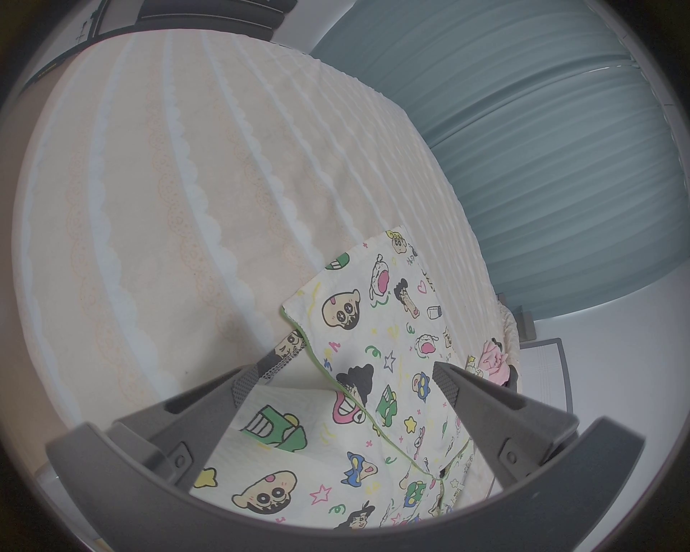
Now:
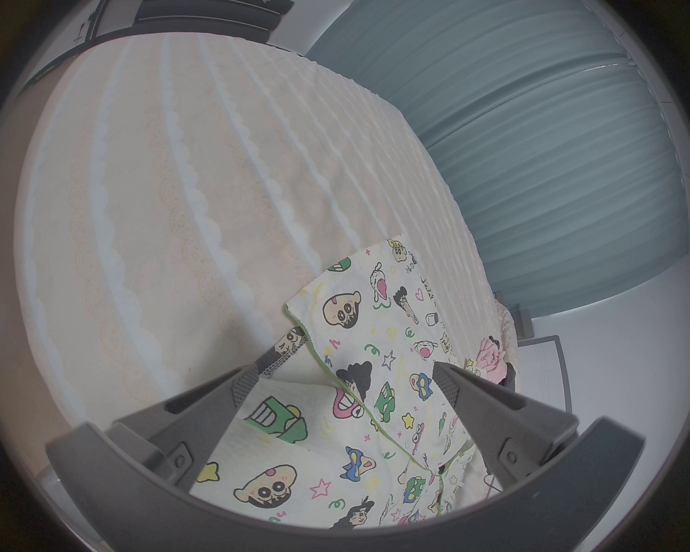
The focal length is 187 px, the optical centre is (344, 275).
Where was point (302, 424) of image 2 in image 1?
[301, 433]
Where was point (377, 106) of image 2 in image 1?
[381, 104]
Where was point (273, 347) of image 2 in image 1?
[273, 350]
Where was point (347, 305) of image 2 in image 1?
[348, 305]
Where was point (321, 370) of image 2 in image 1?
[320, 374]
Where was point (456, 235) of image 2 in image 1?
[459, 236]
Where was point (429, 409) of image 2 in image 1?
[430, 412]
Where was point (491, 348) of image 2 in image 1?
[494, 350]
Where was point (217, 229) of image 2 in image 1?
[217, 227]
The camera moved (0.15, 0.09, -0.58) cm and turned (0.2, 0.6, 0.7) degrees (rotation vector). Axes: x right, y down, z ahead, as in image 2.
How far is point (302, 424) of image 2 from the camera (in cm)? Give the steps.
In image 1: (301, 433)
Lens distortion: too large to triangulate
Depth by eye ≈ 11.5 cm
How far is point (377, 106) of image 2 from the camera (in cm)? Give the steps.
In image 1: (381, 104)
Lens distortion: too large to triangulate
Depth by eye ≈ 60.3 cm
